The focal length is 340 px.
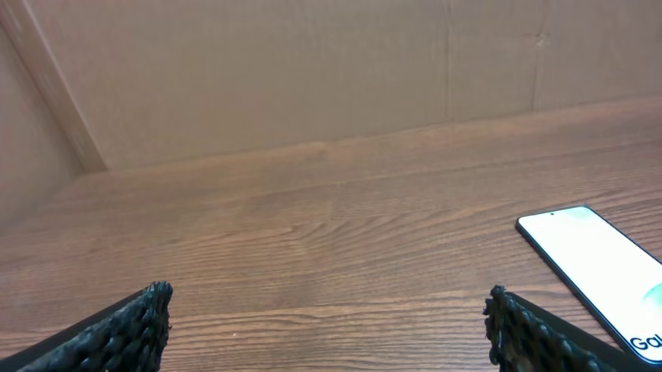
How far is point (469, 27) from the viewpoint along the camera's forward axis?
521 millimetres

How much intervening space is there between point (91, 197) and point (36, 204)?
11.1cm

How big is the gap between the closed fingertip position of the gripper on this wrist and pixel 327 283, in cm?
23.3

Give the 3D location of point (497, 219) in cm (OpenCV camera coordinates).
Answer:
(17.5, 3.5, 35.5)

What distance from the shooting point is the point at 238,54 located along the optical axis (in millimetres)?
546

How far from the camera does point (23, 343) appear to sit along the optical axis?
32.1 centimetres

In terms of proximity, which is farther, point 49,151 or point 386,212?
point 49,151

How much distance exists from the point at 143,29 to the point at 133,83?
0.09 metres

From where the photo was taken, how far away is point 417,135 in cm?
56.2

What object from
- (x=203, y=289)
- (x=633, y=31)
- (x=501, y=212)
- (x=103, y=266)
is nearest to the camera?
(x=203, y=289)

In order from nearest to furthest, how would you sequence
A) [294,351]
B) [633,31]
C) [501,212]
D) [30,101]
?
[294,351] < [501,212] < [633,31] < [30,101]

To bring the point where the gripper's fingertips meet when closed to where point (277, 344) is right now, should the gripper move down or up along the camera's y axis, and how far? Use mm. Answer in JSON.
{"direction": "down", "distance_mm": 95}

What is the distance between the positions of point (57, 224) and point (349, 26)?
1.786 feet

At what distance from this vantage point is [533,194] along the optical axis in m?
0.38

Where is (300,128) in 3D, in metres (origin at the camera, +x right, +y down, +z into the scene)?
(-0.057, -0.105, 0.611)

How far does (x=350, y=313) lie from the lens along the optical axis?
28.8 centimetres

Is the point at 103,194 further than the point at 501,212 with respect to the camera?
Yes

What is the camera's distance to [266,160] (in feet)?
1.90

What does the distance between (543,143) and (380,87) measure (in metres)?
0.26

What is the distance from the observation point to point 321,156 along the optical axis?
559 mm

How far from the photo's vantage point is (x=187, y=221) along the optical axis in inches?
17.92

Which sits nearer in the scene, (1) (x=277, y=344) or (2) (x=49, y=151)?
(1) (x=277, y=344)

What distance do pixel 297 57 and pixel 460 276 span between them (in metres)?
0.42

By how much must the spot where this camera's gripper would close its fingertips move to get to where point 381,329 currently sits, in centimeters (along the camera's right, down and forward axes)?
(4.0, 8.1, 17.4)

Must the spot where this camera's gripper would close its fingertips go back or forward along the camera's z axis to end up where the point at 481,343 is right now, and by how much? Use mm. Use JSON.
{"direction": "forward", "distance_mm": 150}

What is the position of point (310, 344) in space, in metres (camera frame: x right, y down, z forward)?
(-0.017, 0.126, 0.268)

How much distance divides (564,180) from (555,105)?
0.797ft
